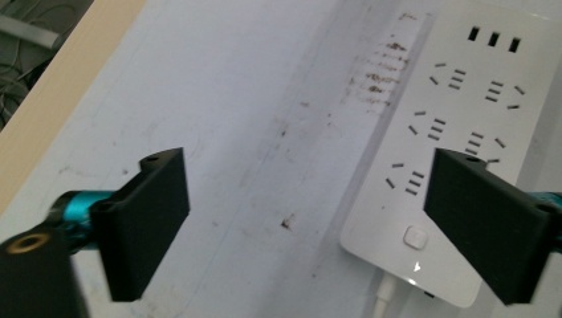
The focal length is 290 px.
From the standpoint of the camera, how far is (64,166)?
27.2 centimetres

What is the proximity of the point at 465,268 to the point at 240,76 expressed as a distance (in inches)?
9.01

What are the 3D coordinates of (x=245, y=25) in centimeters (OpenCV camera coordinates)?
(-3.3, -13.1, 28.3)

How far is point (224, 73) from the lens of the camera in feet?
0.892

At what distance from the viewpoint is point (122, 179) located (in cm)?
25.8

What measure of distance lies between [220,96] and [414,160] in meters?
0.173

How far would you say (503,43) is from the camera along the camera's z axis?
0.208 m

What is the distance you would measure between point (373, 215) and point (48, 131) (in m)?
0.347

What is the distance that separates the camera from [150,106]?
0.904ft

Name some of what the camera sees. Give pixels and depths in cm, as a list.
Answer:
- white power strip (457, 139): 19.5 cm

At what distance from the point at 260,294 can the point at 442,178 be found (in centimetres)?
16.6

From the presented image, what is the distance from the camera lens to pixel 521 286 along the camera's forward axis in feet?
0.220

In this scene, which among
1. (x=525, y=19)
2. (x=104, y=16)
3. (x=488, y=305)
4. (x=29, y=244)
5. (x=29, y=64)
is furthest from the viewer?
(x=29, y=64)

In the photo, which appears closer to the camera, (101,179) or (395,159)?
(395,159)

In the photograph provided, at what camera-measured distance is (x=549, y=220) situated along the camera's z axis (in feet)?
0.200

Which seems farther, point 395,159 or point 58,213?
point 395,159

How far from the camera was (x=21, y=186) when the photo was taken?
0.961ft

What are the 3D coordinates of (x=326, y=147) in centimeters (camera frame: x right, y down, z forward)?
(3.9, -0.9, 23.7)
